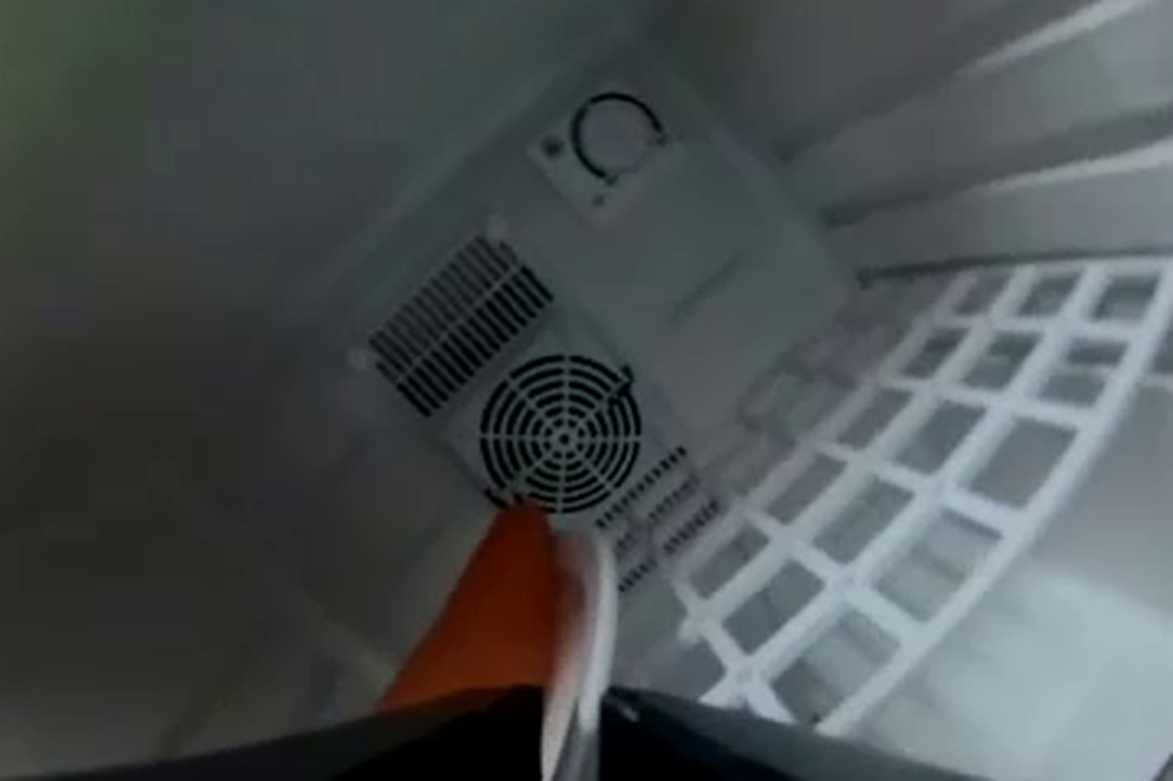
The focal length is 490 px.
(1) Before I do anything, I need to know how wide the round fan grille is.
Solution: 80 millimeters
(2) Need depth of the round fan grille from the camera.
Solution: 238 millimeters
